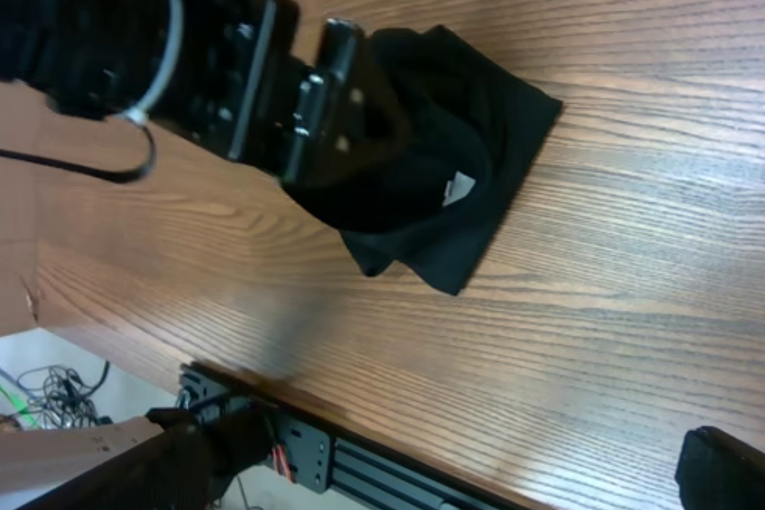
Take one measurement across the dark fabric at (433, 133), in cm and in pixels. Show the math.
Physical span ~ 21.2 cm
Edges: (362, 269), (476, 54)
Span in pixels = sqrt((476 - 362)**2 + (269 - 54)**2) = 243 px
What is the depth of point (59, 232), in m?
0.797
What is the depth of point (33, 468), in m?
0.307
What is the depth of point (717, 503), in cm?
8.3
